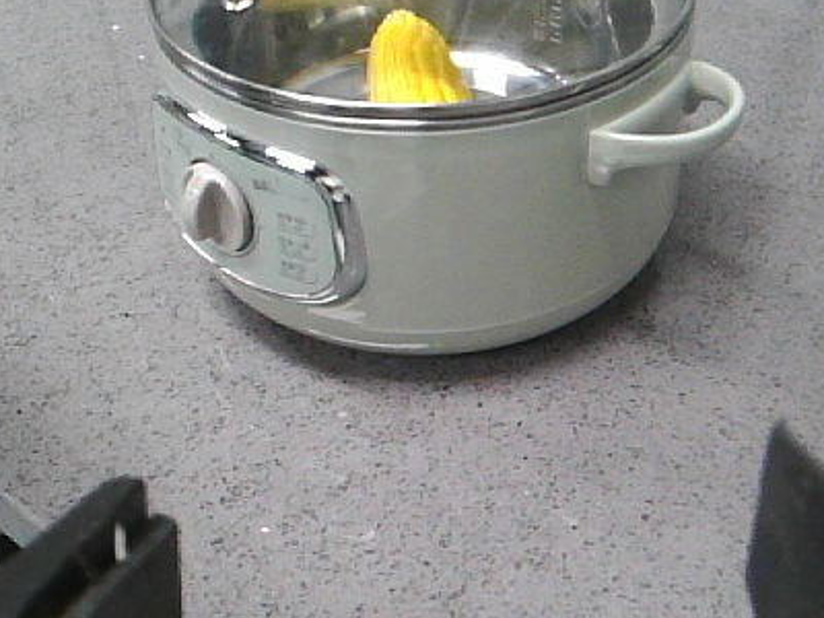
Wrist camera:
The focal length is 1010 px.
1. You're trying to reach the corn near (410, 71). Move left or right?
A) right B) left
B) left
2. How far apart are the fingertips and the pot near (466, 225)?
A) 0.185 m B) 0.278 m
B) 0.278 m
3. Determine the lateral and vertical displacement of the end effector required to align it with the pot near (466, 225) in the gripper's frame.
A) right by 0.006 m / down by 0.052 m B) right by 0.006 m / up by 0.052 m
A) right by 0.006 m / down by 0.052 m
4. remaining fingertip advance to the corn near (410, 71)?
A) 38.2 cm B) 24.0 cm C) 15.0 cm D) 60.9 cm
A) 38.2 cm
